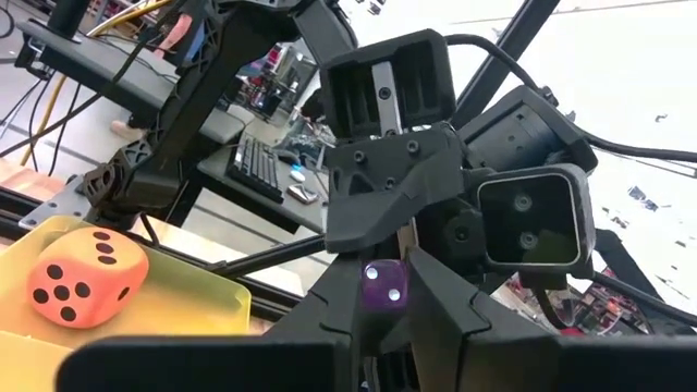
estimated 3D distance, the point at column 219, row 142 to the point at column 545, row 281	85 cm
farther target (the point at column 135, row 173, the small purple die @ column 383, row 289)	the point at column 135, row 173
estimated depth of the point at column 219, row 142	89 cm
